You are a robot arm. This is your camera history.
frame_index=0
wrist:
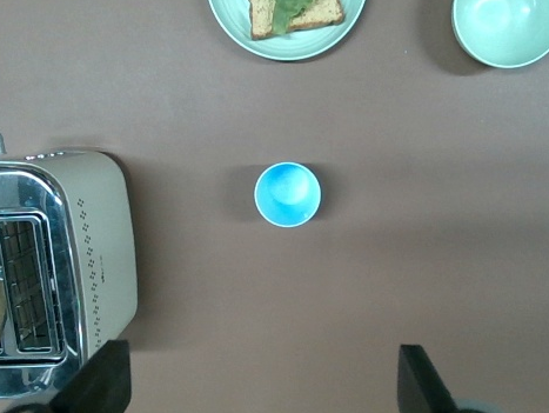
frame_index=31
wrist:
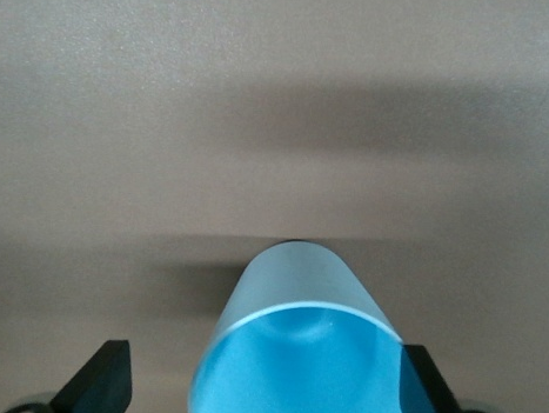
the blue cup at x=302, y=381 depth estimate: 208 mm
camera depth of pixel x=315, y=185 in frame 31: 212 mm
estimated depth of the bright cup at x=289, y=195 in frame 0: 605 mm
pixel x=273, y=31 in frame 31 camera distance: 193 mm
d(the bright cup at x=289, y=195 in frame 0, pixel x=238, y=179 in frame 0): 73 mm
